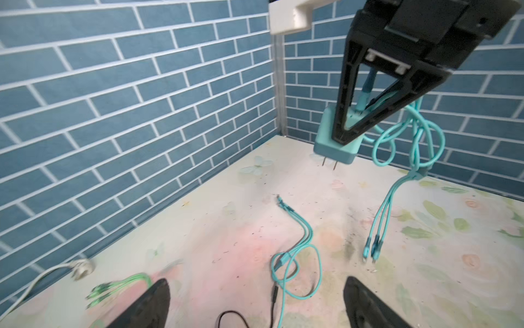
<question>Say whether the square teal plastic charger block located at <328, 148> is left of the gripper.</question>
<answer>No</answer>
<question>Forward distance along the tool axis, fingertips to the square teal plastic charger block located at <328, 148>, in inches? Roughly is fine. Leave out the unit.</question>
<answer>5</answer>
